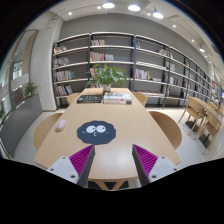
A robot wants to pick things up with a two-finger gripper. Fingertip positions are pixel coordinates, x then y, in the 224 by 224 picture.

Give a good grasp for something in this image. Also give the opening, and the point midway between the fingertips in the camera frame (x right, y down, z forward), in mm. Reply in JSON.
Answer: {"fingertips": [[55, 128], [66, 126]], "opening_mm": 78, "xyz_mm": [-317, 98, 467]}

